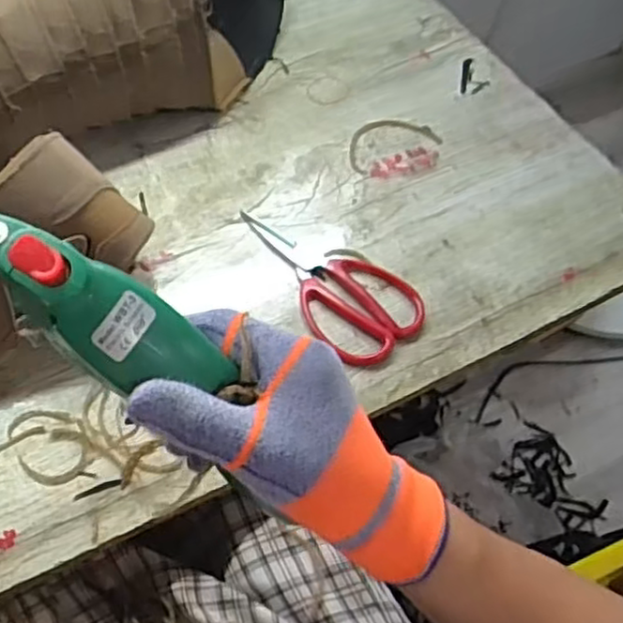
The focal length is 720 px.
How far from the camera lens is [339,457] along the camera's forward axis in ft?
0.972

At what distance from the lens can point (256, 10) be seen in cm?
84.1

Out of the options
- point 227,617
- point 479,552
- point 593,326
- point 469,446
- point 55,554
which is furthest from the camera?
point 593,326

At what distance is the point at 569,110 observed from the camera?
76.50 inches

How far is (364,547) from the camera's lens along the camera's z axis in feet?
1.025

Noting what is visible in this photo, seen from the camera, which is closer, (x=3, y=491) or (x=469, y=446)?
(x=3, y=491)

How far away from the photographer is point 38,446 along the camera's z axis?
529 millimetres

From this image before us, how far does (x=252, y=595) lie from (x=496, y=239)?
1.316ft

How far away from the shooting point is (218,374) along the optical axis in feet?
0.989

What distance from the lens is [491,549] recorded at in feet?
1.108

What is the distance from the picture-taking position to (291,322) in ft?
2.092

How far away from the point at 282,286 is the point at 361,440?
358mm

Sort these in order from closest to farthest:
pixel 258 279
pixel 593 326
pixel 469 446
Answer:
pixel 258 279, pixel 469 446, pixel 593 326

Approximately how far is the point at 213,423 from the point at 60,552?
28.6 cm

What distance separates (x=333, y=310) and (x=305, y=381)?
35.0 cm

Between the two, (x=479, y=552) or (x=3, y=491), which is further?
(x=3, y=491)

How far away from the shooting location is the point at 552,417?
4.075ft

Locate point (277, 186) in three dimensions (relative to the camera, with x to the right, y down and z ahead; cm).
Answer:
(-3.9, -12.1, 73.2)

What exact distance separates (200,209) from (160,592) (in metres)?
0.355

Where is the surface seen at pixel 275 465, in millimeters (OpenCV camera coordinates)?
(-16, 62, 285)

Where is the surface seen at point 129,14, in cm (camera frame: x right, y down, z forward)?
(-16.6, -26.2, 65.1)

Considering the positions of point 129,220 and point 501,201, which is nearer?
point 129,220

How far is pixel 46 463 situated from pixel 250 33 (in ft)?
1.781
